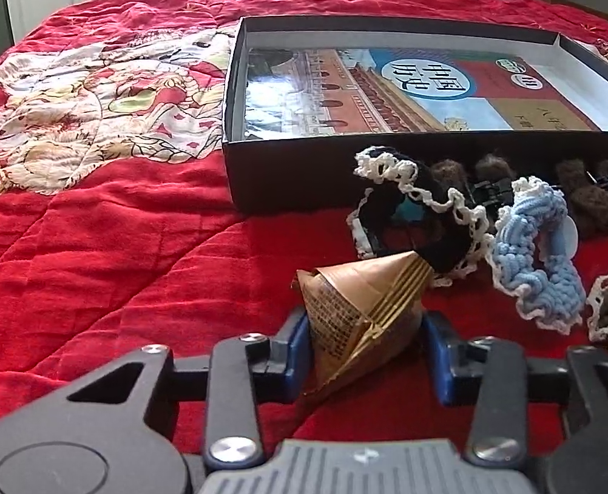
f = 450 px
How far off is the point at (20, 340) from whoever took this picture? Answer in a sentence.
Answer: The photo places the point at (20, 340) at a depth of 166mm.
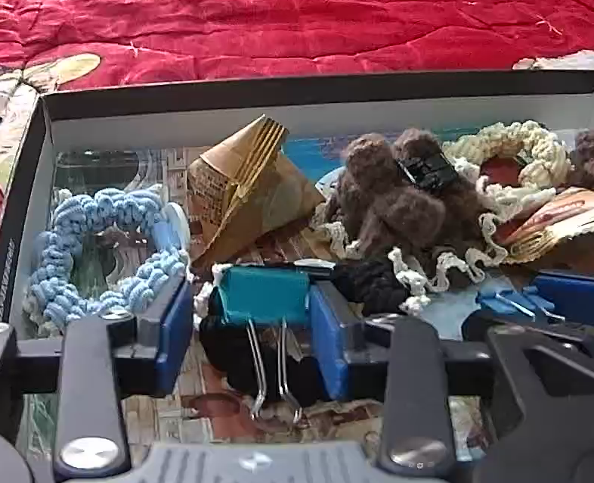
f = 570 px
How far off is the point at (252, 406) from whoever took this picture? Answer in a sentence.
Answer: The photo places the point at (252, 406) at a depth of 165mm.
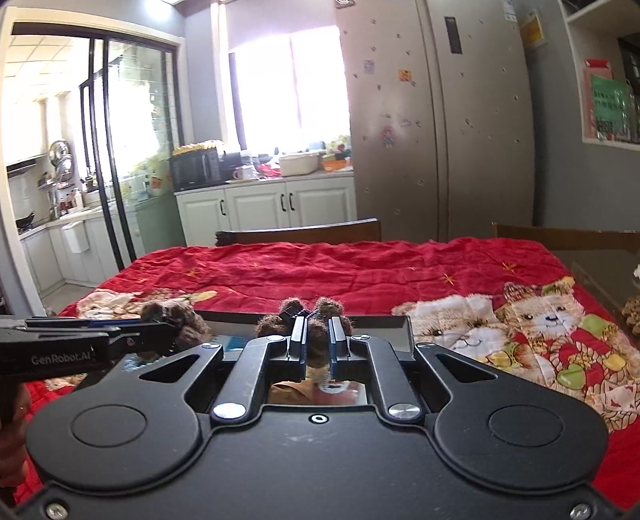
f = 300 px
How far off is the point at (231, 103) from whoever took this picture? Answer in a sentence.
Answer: The photo places the point at (231, 103) at a depth of 2161mm.
